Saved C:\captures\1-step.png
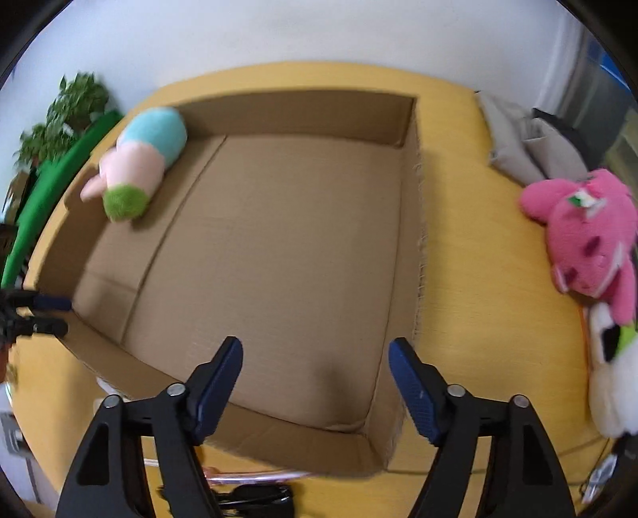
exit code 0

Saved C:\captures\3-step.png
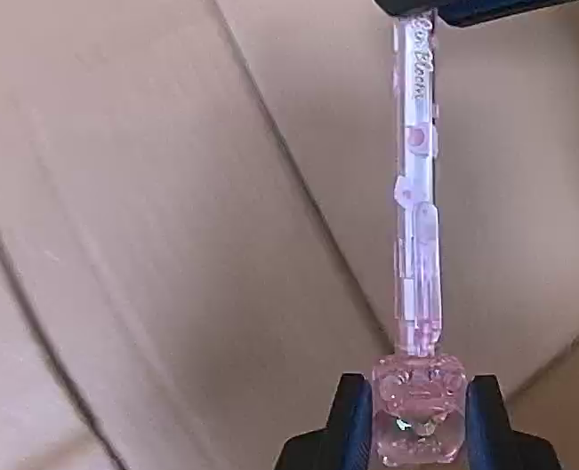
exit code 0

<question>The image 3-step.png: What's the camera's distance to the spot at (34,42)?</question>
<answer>18.5 cm</answer>
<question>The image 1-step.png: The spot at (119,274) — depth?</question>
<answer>19.1 cm</answer>
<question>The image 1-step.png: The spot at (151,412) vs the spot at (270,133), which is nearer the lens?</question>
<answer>the spot at (151,412)</answer>
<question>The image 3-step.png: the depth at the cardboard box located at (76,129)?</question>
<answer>18.6 cm</answer>
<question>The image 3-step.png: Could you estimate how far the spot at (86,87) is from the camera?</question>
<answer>18.7 cm</answer>
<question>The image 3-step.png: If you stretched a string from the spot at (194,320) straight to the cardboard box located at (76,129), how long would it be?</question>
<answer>8.0 cm</answer>
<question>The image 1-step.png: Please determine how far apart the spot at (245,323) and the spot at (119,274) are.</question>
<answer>15.7 cm</answer>
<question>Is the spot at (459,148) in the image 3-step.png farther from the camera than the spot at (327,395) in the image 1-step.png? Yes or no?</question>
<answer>yes</answer>
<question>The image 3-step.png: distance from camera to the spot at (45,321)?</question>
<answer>18.0 cm</answer>
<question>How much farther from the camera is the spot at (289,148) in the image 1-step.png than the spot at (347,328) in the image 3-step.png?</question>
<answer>4.1 cm</answer>
